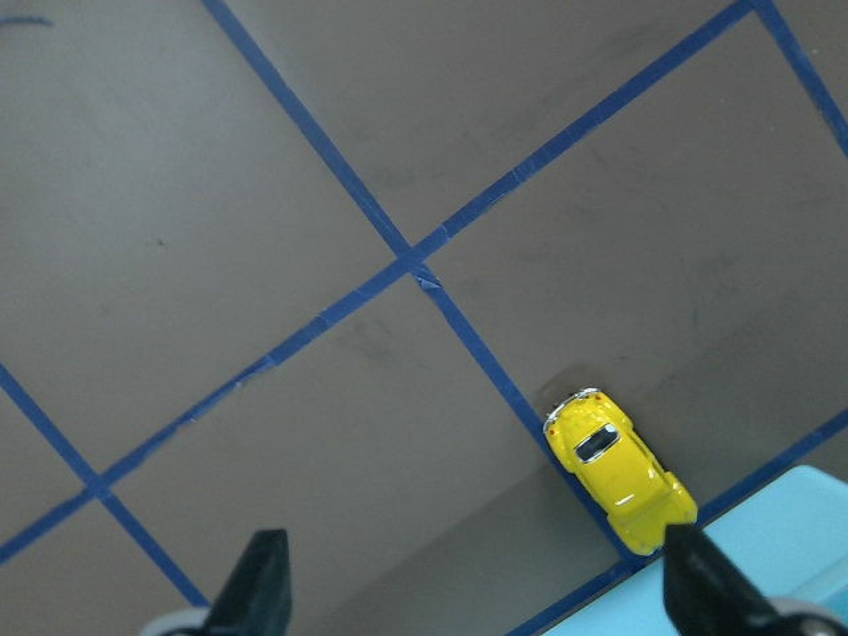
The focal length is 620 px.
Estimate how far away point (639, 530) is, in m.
0.353
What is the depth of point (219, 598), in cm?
11.6
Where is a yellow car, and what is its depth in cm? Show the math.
Position in the image: (590, 436)
Opposite edges: (589, 492), (645, 448)
Size in the image = √((645 - 589)² + (492 - 448)²) = 71 px
Actual size ≈ 4.0 cm
Distance from the camera = focal length × actual size / size in the image = 620 × 4.0 / 71 = 34.9 cm
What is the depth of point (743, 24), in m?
0.334
